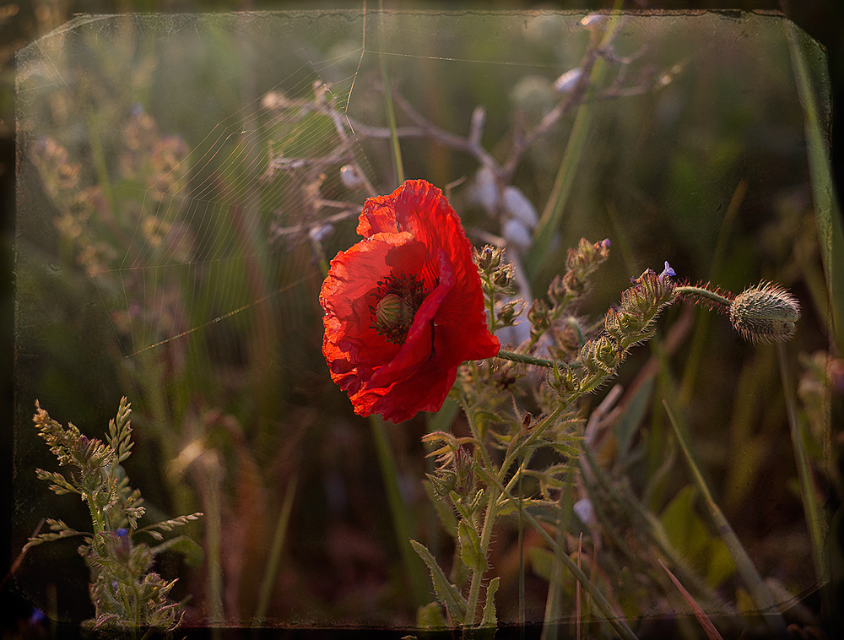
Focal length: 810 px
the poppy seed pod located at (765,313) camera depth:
18.6 centimetres
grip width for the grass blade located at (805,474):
0.4 centimetres
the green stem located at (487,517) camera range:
21.0 centimetres
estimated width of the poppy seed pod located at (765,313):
1.4 centimetres
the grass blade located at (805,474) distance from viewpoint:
26.1 centimetres
